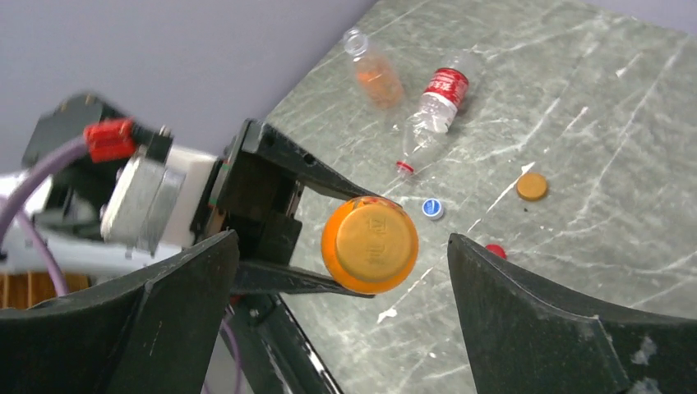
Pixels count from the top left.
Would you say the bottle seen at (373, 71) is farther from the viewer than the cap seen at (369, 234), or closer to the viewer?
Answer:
Farther
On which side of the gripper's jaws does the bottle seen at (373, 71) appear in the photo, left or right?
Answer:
Right
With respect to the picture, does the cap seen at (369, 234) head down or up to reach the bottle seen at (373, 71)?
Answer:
Up
